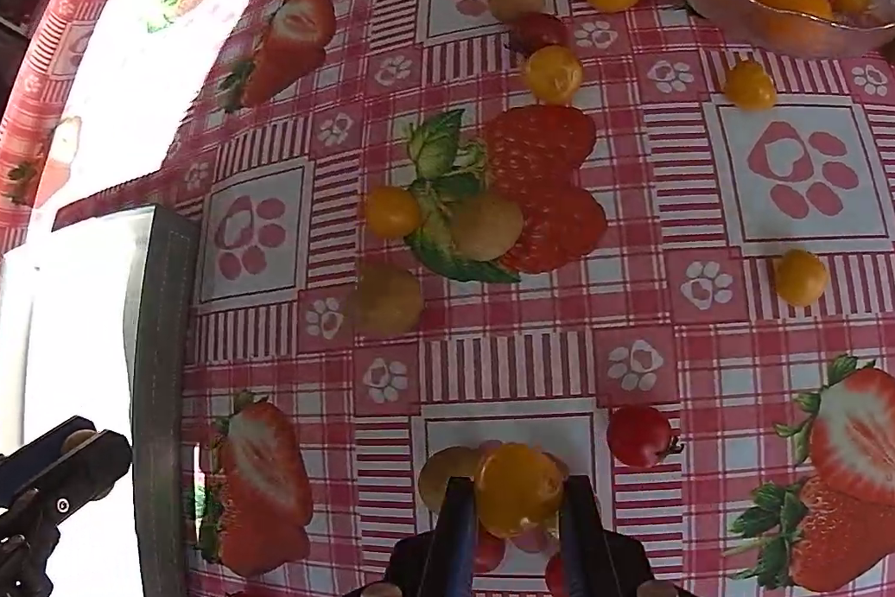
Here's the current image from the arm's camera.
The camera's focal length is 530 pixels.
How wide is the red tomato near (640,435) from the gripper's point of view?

2 cm

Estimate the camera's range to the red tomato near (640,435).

17 cm

